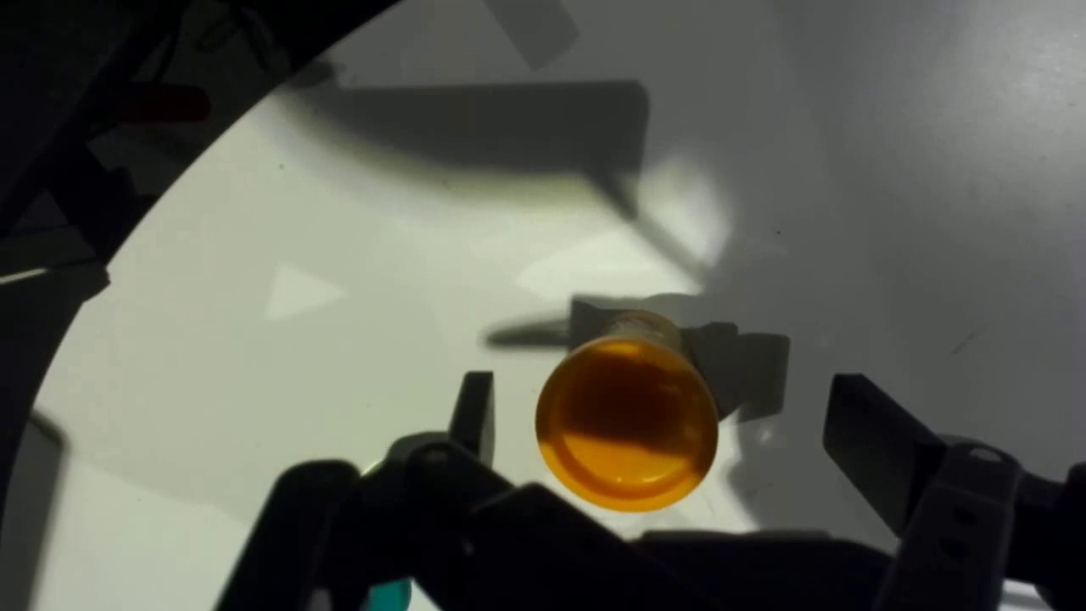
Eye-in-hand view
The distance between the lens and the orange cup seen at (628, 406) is 0.17 m.
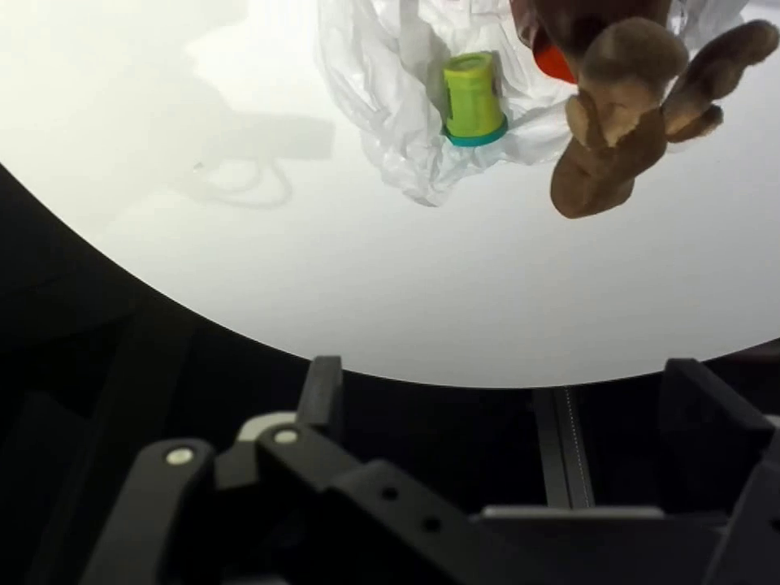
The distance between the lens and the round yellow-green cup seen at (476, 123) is 0.45 m.
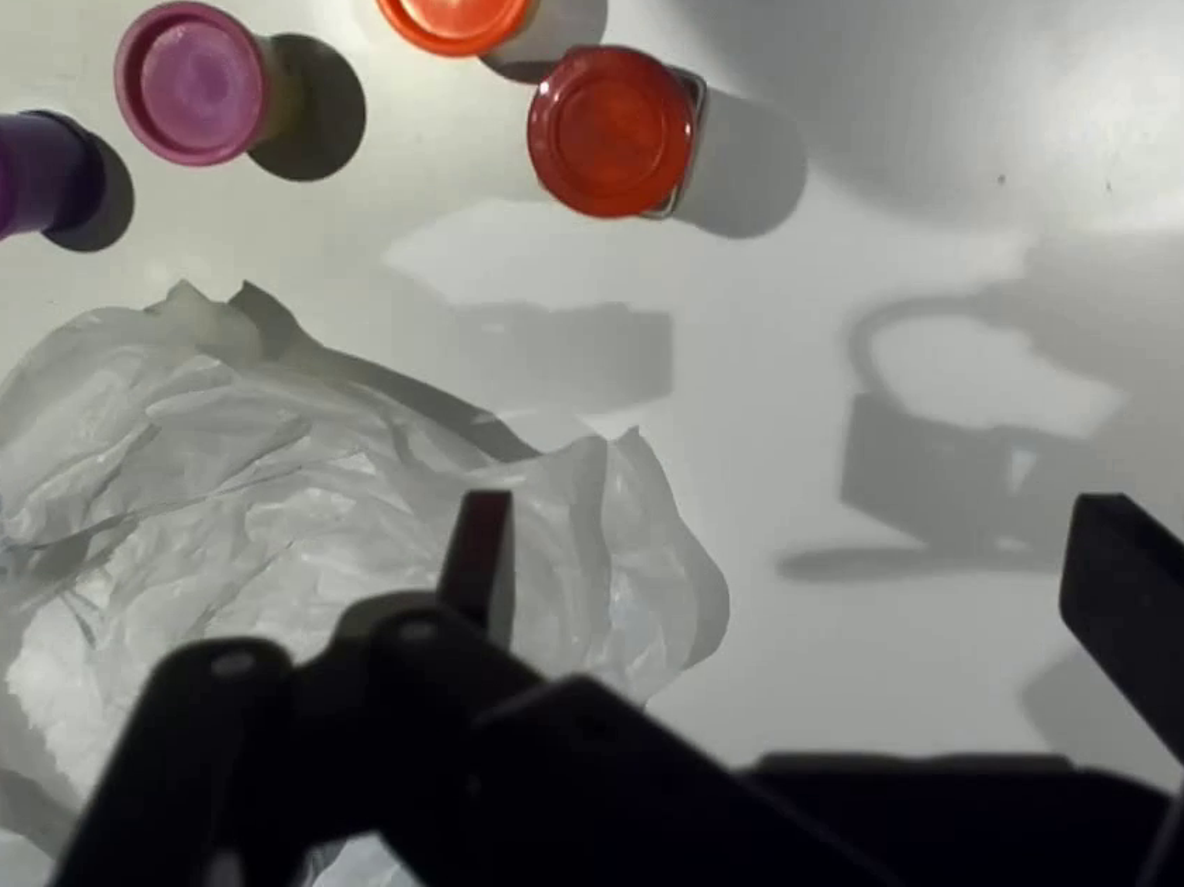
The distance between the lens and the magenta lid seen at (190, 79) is 0.33 m.
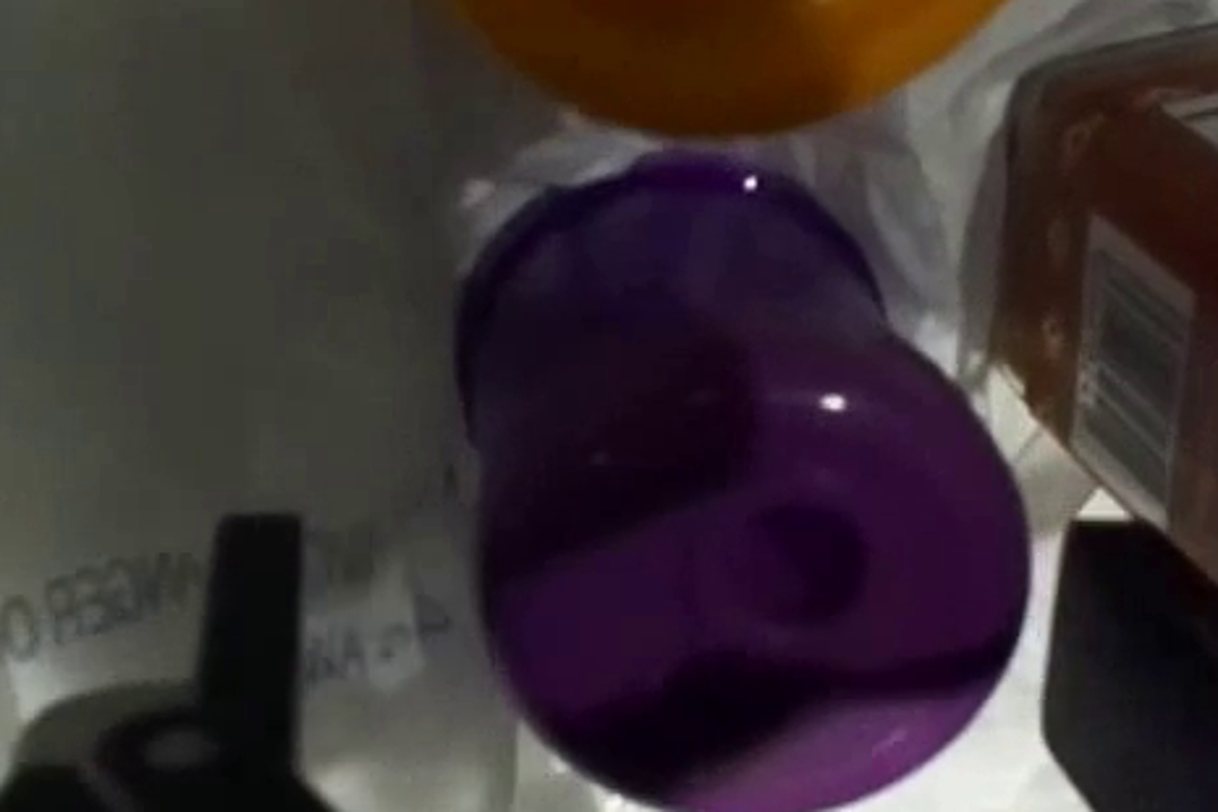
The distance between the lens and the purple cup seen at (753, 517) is 0.15 m.
